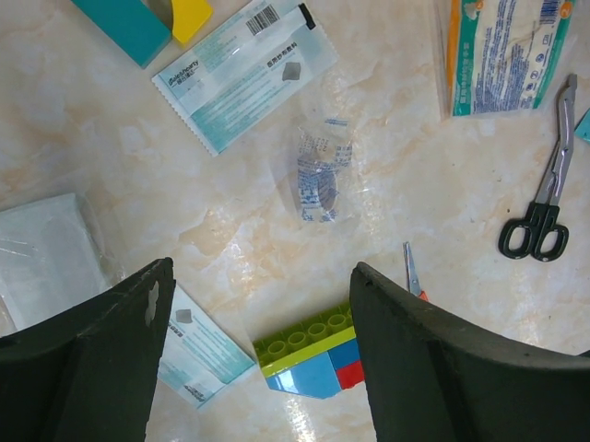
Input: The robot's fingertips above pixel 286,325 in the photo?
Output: Yes.
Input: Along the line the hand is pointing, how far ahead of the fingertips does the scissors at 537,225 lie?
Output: 0.122 m.
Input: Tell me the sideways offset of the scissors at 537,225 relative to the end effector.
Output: 0.226 m right.
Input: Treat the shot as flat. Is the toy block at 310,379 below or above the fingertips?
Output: Below.
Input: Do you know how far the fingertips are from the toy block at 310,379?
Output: 0.167 m.
